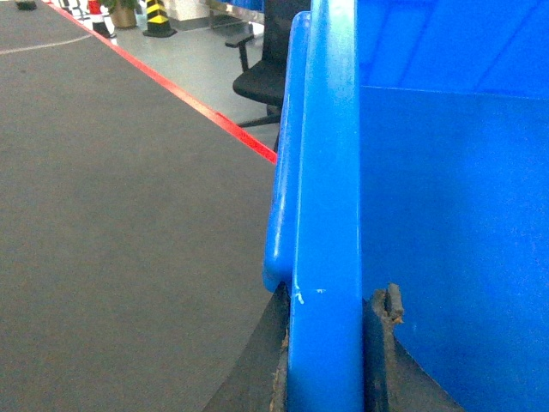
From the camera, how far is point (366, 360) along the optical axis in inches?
2.84

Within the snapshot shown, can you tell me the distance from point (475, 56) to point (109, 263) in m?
0.461

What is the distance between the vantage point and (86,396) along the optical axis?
32.7cm

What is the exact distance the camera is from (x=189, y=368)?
0.355 meters

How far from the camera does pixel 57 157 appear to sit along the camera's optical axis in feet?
2.147

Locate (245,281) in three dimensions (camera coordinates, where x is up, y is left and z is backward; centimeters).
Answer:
(-8.6, 4.7, -43.8)

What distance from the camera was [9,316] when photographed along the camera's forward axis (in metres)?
0.392

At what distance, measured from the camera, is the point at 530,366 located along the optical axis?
217 mm

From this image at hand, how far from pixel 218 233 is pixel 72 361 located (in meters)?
0.231

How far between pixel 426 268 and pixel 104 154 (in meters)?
0.633

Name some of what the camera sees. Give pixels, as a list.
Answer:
- black office chair (265, 72)

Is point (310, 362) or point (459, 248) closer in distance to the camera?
point (310, 362)

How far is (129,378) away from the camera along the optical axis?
0.342 metres

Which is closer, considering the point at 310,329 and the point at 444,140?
the point at 310,329

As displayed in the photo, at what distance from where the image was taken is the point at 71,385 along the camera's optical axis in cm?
33.4

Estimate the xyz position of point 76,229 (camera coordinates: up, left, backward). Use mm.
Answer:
(-23, 301, -504)

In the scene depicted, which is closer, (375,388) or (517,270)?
(375,388)

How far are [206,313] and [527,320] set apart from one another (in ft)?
1.015
